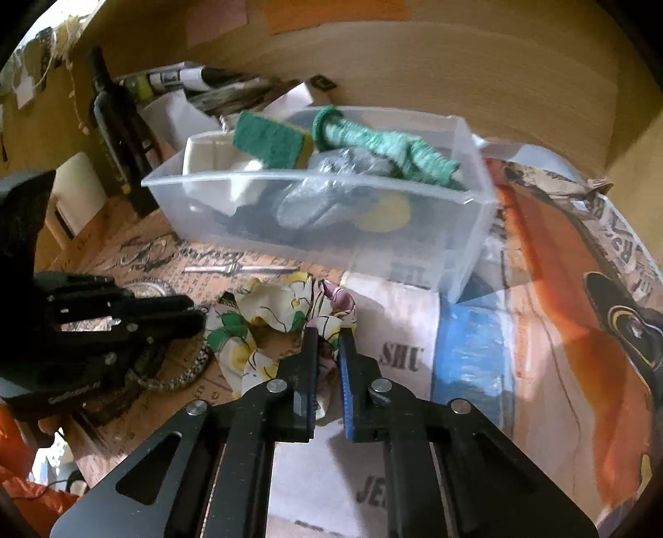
Out of the point at column 444, row 97 and the point at column 274, row 167, closest to the camera is the point at column 274, row 167.
The image puts the point at column 342, row 61 at a depth of 10.3 in.
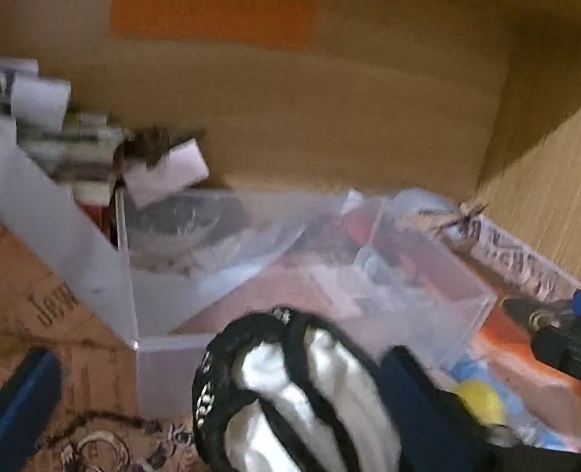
Out of the point at column 320, row 55 and the point at column 11, row 294, closest to the camera is the point at column 11, row 294.
The image puts the point at column 340, row 415 at a depth of 6.4 in.
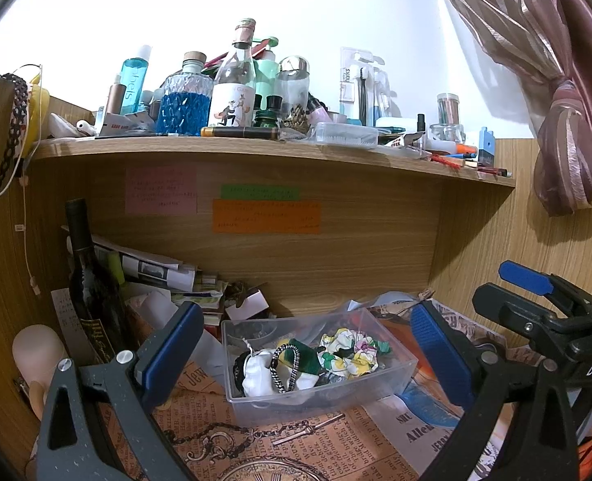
Out of the point at column 329, row 130 and the point at column 484, row 218, closest to the camera is the point at column 329, row 130.
The image puts the point at column 229, row 381 at a depth of 10.0 in.
